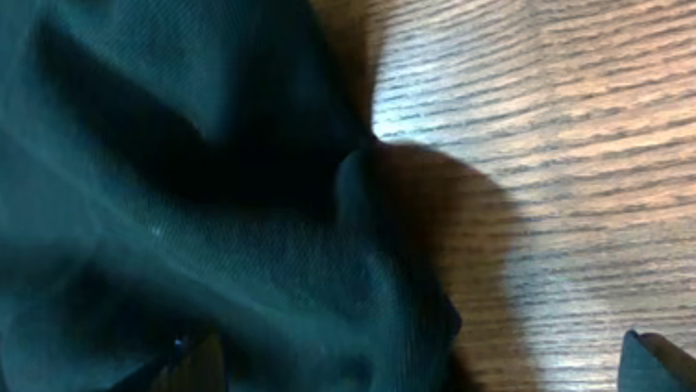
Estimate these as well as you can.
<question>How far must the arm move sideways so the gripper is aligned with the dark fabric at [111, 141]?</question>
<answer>left 0.075 metres</answer>
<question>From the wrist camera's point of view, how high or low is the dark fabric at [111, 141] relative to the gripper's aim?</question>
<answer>up 0.013 metres</answer>
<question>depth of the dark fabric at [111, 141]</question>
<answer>0.138 metres</answer>
